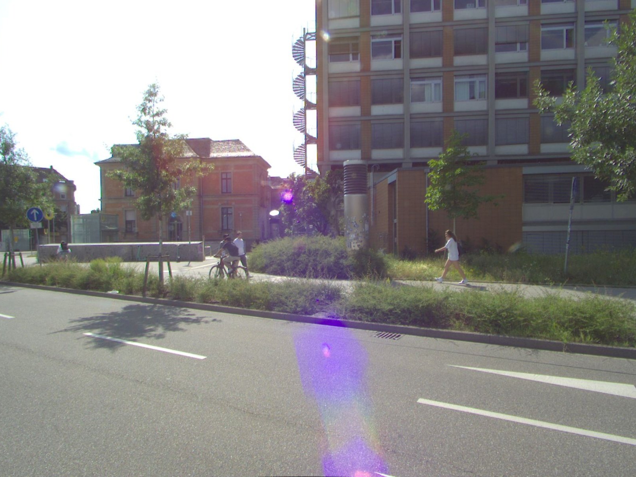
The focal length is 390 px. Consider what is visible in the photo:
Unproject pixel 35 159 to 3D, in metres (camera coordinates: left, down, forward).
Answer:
(13.64, -3.69, 18.34)

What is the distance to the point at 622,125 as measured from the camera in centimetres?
556

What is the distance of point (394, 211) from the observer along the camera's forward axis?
79.1ft

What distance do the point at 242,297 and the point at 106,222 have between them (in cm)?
3558

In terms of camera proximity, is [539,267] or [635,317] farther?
[539,267]

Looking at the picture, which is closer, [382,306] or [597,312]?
[597,312]

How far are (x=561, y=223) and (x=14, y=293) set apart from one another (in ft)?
79.1

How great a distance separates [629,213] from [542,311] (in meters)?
18.4

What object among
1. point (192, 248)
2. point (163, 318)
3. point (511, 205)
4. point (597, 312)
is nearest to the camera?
point (597, 312)

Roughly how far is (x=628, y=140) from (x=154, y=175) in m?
10.9

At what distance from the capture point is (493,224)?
21.0 meters

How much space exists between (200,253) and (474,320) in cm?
2339

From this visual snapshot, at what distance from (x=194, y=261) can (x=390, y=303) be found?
21.2 metres

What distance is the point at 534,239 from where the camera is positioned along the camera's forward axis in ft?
68.5

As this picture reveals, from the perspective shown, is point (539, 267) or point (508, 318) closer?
point (508, 318)

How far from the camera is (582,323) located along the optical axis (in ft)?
20.6

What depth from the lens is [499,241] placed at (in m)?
20.9

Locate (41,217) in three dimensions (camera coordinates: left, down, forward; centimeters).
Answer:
(1148, -84, 1572)

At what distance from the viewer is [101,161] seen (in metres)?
47.2

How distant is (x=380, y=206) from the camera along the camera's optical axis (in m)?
26.6

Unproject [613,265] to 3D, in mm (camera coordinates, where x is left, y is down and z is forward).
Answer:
(-9379, 827, 12823)

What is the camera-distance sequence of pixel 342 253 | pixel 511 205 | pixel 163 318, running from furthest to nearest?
pixel 511 205, pixel 342 253, pixel 163 318

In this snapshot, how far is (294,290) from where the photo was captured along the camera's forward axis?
884 centimetres
